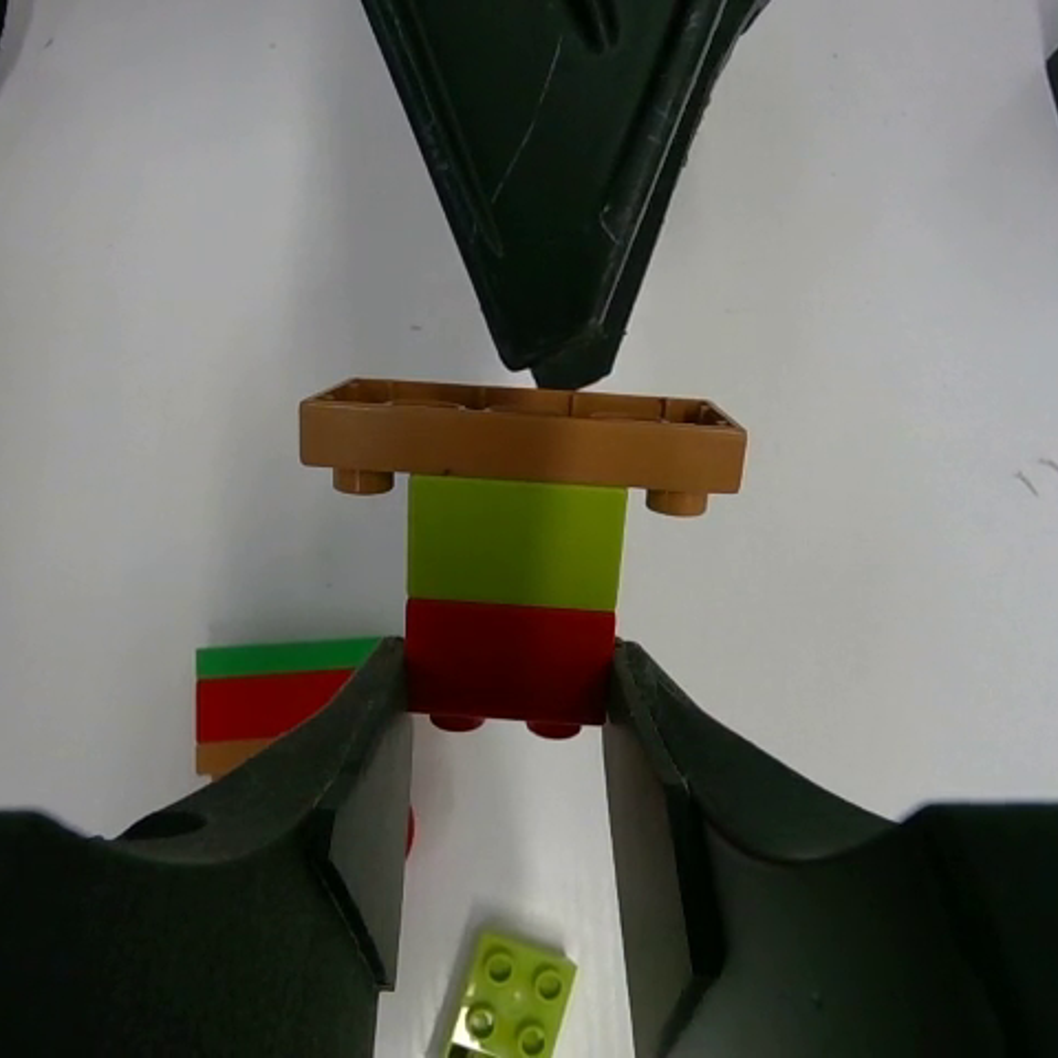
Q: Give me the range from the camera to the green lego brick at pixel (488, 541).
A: It's about 130 mm away.
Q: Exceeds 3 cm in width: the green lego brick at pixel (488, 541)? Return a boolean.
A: False
